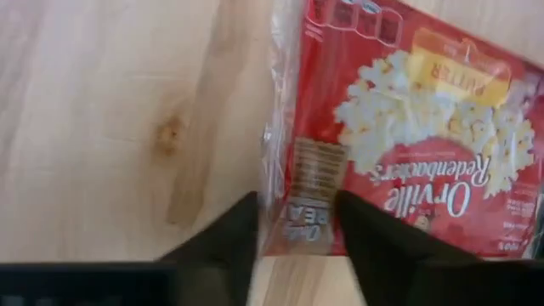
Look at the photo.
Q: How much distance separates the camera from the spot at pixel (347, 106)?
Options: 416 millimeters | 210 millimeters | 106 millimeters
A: 106 millimeters
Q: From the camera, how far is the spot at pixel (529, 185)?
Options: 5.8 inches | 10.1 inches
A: 5.8 inches
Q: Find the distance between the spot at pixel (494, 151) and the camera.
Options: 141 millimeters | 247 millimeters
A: 141 millimeters
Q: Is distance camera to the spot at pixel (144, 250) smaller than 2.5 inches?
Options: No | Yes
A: No
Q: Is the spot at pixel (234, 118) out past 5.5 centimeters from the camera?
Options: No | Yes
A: Yes
